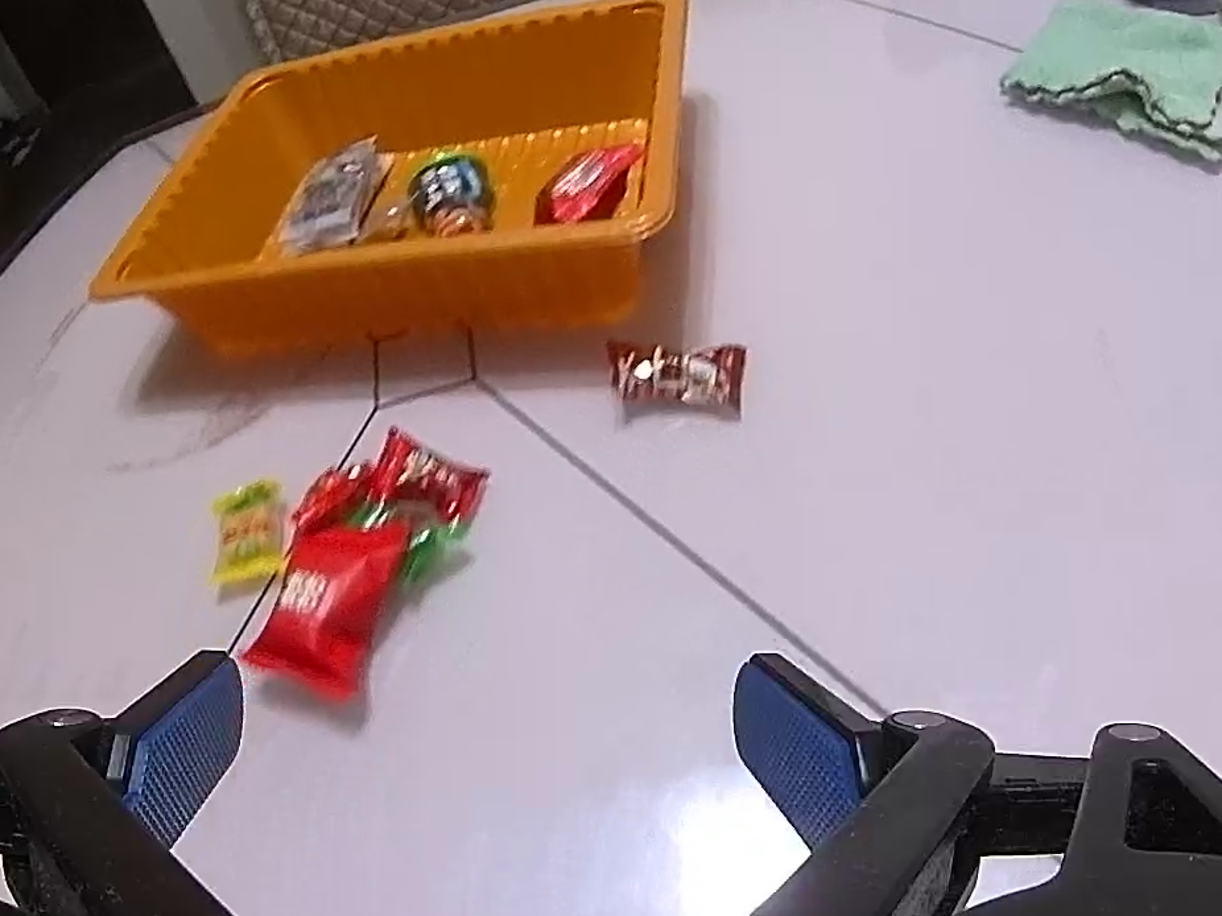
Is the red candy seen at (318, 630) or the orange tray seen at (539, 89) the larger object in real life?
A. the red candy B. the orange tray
B. the orange tray
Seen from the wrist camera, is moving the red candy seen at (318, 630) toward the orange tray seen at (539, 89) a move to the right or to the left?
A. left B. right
B. right
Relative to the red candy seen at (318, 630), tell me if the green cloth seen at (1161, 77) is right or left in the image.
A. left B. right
B. right
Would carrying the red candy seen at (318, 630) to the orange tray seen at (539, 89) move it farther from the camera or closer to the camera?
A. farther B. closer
A. farther
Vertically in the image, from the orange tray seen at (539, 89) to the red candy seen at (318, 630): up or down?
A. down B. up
A. down
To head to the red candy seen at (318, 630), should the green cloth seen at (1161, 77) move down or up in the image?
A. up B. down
B. down
